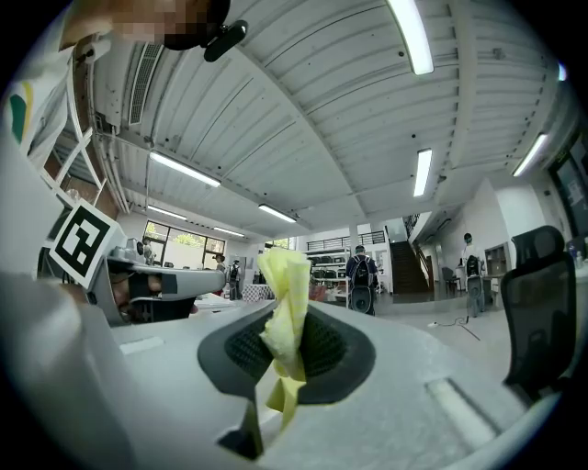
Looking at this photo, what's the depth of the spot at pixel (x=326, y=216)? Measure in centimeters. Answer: 395.0 centimeters
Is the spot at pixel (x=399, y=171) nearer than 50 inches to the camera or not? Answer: nope
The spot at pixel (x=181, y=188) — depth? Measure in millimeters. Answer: 2646 millimeters
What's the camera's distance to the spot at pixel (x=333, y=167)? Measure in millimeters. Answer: 1934 millimeters
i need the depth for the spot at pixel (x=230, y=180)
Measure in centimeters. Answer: 254.3 centimeters
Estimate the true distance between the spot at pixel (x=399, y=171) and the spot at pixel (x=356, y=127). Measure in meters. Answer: 1.287 meters
